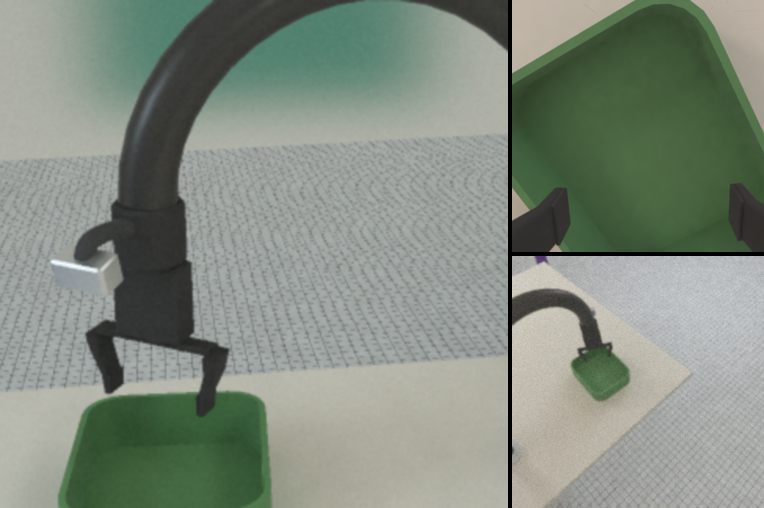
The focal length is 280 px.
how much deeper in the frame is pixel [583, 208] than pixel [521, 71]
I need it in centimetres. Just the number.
8.2
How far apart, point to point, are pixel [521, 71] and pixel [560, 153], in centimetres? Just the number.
8.9
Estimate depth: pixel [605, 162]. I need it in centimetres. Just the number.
24.3
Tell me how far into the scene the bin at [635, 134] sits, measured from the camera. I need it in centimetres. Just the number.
23.5
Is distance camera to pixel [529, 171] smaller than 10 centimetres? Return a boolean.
false
